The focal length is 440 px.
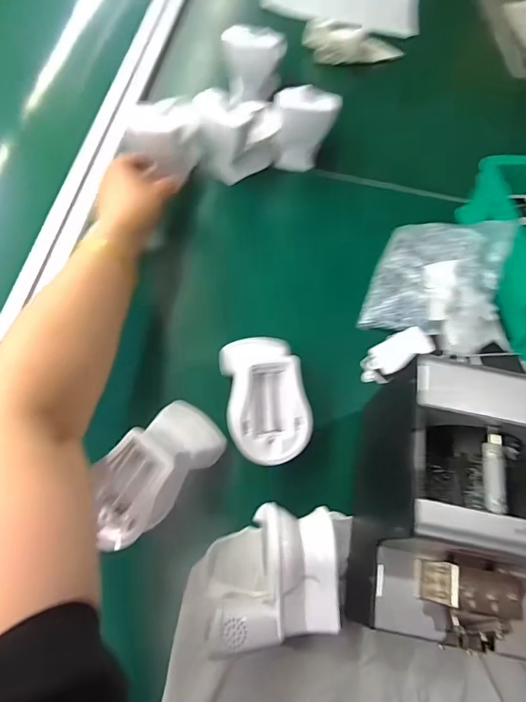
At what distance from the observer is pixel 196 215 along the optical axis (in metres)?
0.52

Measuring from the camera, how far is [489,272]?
442 millimetres

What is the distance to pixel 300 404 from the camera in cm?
36.6

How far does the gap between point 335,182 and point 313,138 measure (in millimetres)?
62

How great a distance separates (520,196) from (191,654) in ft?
1.93

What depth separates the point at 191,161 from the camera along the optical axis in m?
0.53

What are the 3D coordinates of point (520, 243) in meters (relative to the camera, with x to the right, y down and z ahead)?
(0.259, -0.108, 0.438)

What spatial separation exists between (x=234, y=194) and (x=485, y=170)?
29.3cm

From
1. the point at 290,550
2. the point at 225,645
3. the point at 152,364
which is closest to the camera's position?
the point at 225,645

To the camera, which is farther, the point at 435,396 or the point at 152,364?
the point at 152,364

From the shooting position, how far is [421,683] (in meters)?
0.34

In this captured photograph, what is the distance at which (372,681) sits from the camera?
1.125 feet

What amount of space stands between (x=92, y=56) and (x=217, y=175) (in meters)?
1.29

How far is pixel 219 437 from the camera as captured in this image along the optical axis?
0.39 metres

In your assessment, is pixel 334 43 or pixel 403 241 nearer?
pixel 403 241

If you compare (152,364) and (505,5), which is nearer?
(152,364)

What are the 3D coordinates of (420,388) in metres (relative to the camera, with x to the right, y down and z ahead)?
(0.108, 0.025, 0.299)

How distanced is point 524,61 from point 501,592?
809 millimetres

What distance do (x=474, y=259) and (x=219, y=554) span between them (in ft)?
1.24

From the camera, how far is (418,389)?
29.8 cm

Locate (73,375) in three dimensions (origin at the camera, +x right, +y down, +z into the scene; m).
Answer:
(-0.131, 0.017, 0.301)

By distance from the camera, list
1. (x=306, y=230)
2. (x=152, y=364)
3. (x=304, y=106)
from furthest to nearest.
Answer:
(x=306, y=230), (x=304, y=106), (x=152, y=364)

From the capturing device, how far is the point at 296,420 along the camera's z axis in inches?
14.53
